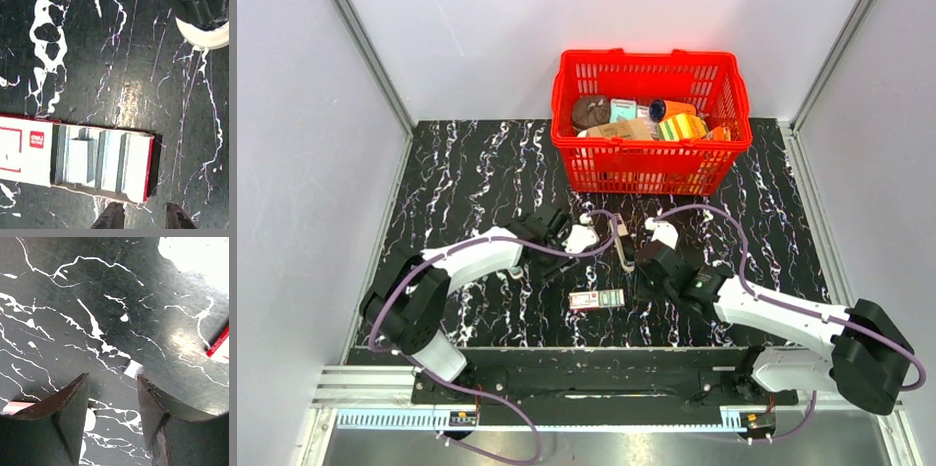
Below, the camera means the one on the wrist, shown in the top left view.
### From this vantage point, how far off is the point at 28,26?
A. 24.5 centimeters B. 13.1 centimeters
A

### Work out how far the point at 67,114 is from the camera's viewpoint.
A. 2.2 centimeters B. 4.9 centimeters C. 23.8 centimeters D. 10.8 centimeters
C

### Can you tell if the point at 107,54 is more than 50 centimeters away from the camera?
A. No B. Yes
A

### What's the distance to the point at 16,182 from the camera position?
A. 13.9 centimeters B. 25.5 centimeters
B

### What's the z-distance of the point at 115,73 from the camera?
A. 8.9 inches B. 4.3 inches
A

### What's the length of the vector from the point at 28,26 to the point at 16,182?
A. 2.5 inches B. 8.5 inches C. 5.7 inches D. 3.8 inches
D

